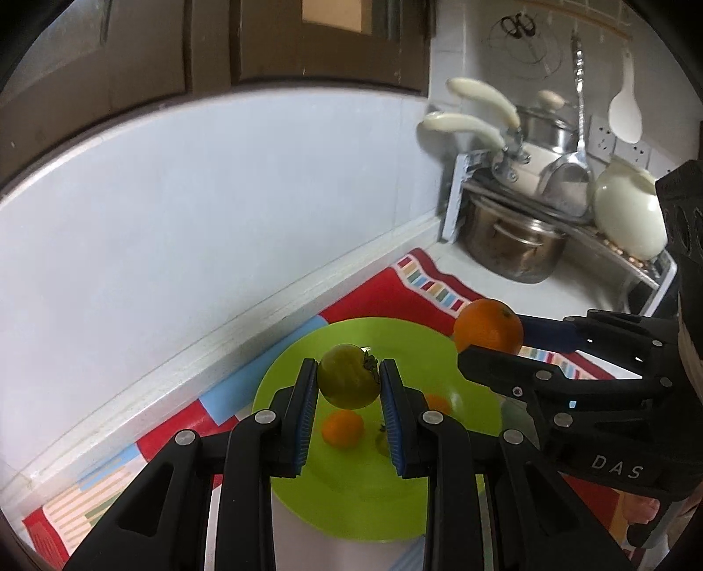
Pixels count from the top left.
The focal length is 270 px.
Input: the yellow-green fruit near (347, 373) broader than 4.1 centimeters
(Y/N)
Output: N.
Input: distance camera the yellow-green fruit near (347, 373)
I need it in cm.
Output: 10.5
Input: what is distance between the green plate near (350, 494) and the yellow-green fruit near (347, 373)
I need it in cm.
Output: 13.6
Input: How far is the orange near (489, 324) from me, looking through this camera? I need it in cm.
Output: 11.9
